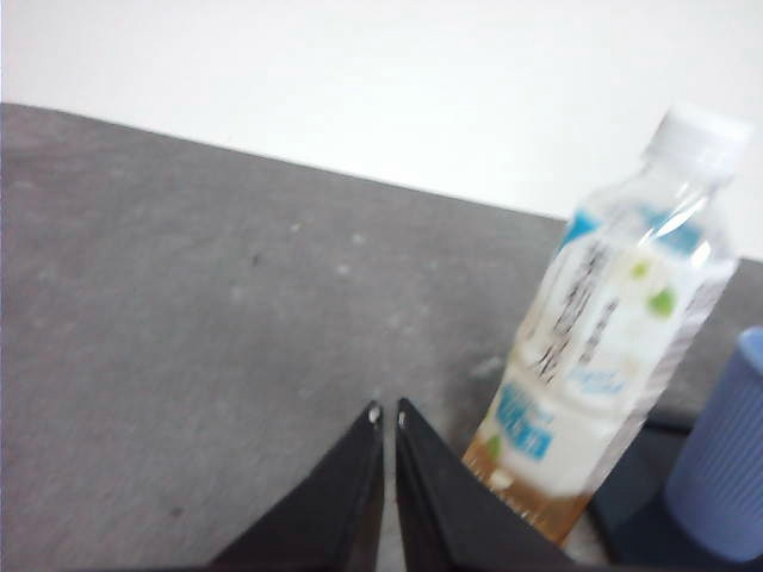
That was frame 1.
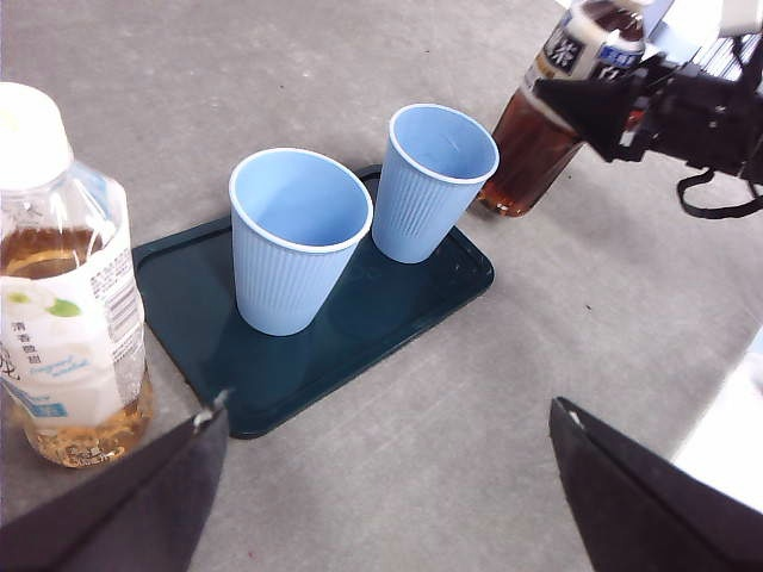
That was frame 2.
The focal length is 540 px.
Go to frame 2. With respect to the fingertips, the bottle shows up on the left side of the frame.
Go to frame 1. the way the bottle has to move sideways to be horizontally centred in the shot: left.
